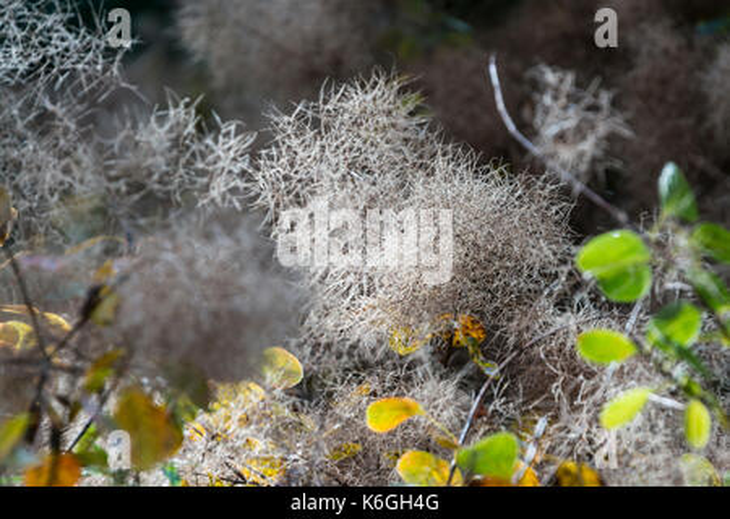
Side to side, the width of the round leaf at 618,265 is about 4 centimetres.
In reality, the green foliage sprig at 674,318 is 9 centimetres wide.
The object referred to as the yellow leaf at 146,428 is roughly 5 centimetres long.
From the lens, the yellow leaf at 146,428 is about 67 centimetres away.
